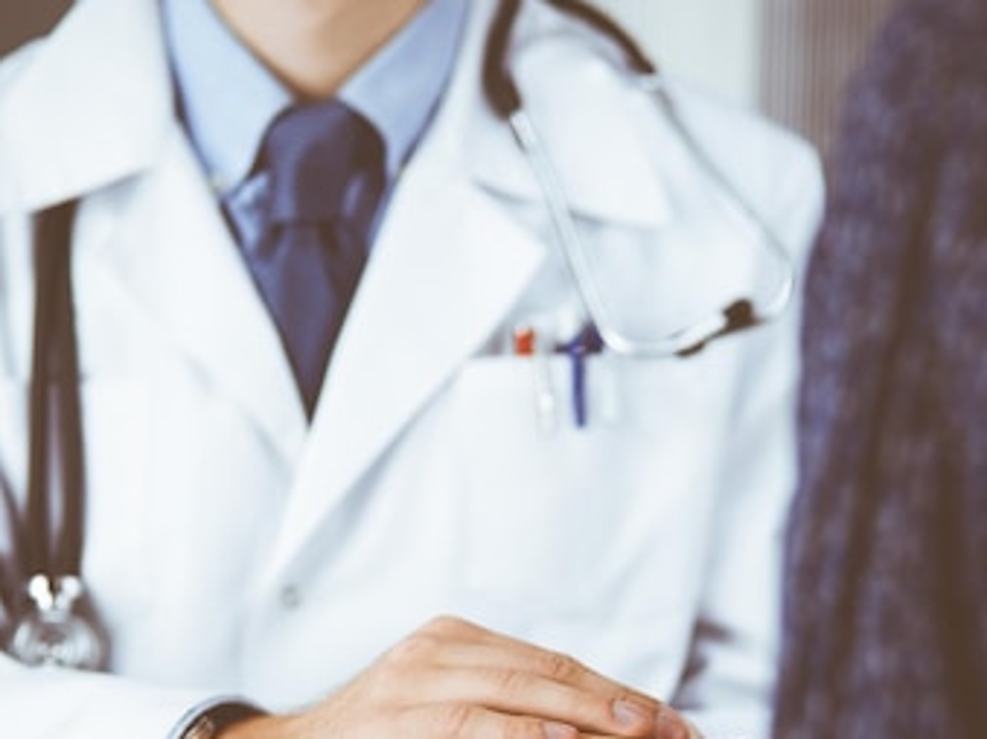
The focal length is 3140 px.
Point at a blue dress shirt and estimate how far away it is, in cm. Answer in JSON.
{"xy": [240, 187], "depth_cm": 149.0}
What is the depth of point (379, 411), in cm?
142.4
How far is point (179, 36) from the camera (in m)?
1.51
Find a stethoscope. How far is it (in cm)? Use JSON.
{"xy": [56, 330], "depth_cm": 143.0}
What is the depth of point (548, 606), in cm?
145.0
